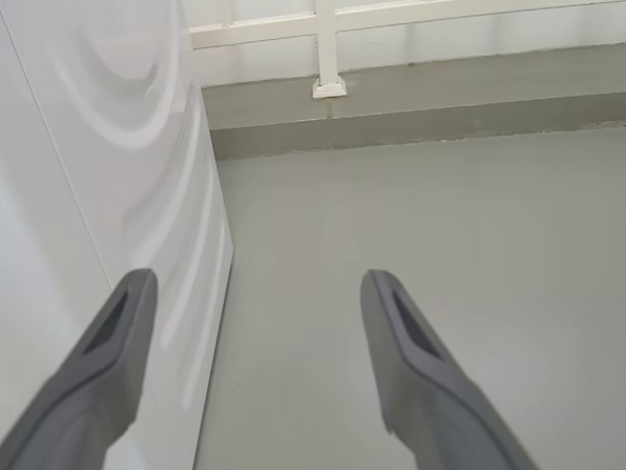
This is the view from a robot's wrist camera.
front-most of the raised grey kerb at pixel (515, 89), the spot at pixel (356, 375) = The spot at pixel (356, 375)
which farther the spot at pixel (334, 35) or the spot at pixel (205, 410) = The spot at pixel (334, 35)
the spot at pixel (350, 413)-the spot at pixel (426, 87) closer to camera = The spot at pixel (350, 413)
